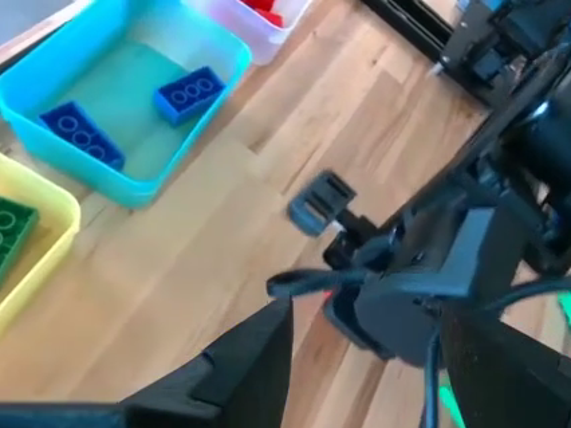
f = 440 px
Input: Which way does the blue brick located at (185, 98) travel if it's shoved outward, away from the photo's middle, right or left?
Output: Left
Input: Taking x to grow rightward, would the offset dx = x_object - x_centre for the teal bin located at (134, 42) be positive or negative?
Output: Negative
Input: With the camera's rightward direction counted as positive, is the sideways correction the gripper needs to line up with the blue brick located at (185, 98) negative or positive?
Output: Negative
